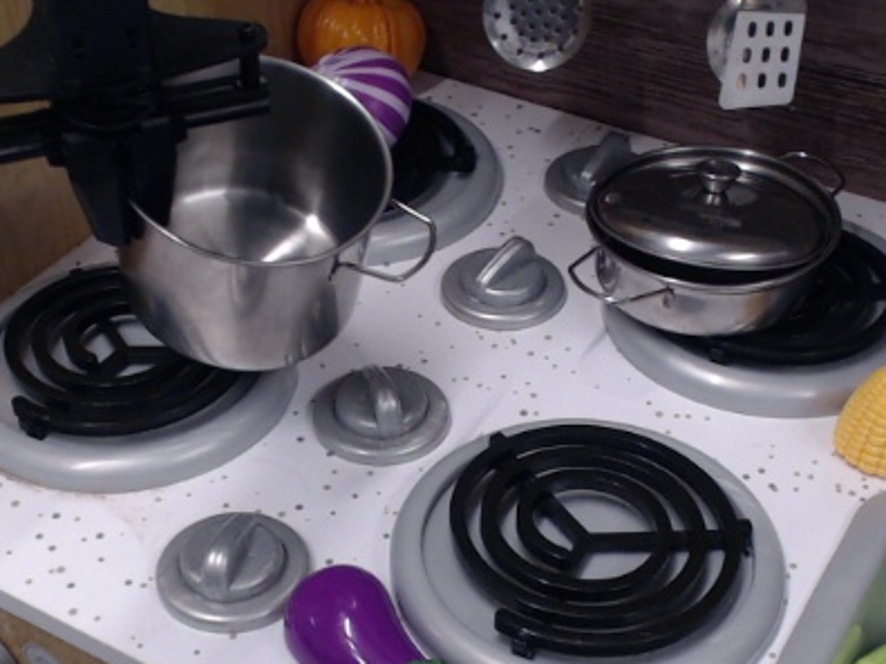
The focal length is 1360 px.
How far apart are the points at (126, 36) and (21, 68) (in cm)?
3.7
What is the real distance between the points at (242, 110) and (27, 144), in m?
0.069
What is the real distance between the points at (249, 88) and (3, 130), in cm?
7.8
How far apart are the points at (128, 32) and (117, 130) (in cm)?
4.1
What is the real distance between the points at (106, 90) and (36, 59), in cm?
2.6
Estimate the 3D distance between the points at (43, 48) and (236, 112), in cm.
6.2
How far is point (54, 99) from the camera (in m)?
0.407
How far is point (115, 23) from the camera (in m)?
0.393
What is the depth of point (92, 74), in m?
0.404
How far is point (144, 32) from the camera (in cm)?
39.8
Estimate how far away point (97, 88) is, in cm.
40.7
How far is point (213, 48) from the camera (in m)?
0.421
